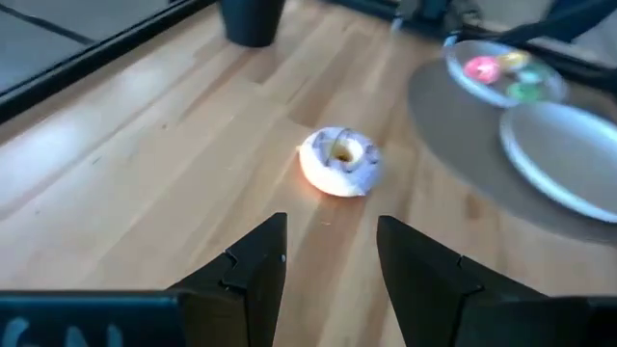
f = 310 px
Operator: I'm about to grab the red-pink donut. How wide is it? No need to be exact.
Robot: 6 cm
Operator: Give the depth of the larger plate at 557,139 relative to the camera. No need to be exact.
Robot: 44 cm
Operator: What distance is there between the larger plate at 557,139 and the red-pink donut at 483,70? No need to be exact.
Robot: 15 cm
